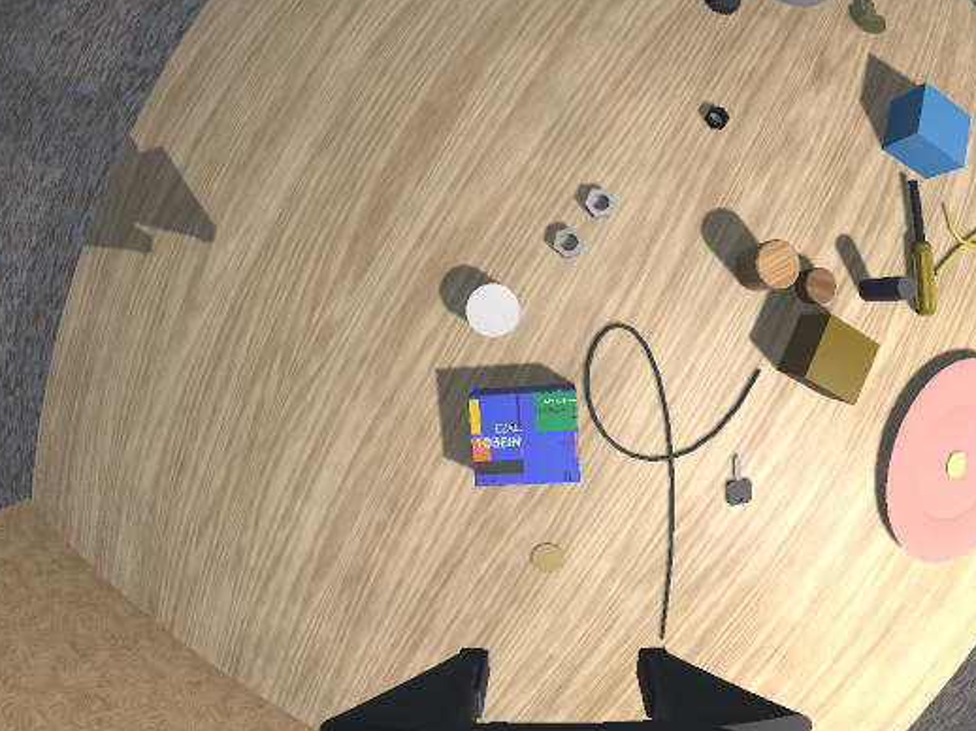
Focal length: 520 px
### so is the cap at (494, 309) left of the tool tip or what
Yep.

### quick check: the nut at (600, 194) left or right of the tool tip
Right.

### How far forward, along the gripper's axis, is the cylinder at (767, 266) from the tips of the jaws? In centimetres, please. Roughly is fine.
21 cm.

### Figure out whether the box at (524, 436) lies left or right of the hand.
Left.

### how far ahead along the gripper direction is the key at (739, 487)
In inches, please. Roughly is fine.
10 in.

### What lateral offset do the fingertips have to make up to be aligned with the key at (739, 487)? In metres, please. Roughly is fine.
Right by 0.14 m.

